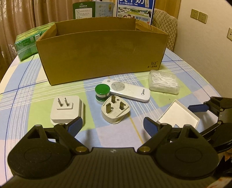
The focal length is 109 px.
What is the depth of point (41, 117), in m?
0.189
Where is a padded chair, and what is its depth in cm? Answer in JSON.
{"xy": [165, 27], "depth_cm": 69.3}
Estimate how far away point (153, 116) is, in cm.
21.2
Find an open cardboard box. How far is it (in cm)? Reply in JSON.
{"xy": [101, 55], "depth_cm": 23.7}
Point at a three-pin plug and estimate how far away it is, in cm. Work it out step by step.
Location: (115, 110)
Edges: (104, 119), (123, 99)
Apparent span = √((123 − 104)² + (119 − 99)²) = 28 px
Real span ≈ 5.2 cm
Depth = focal length × real span / apparent span = 109 × 5.2 / 28 = 20.2 cm
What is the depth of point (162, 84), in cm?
25.1
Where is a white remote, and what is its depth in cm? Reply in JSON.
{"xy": [127, 90], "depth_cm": 24.1}
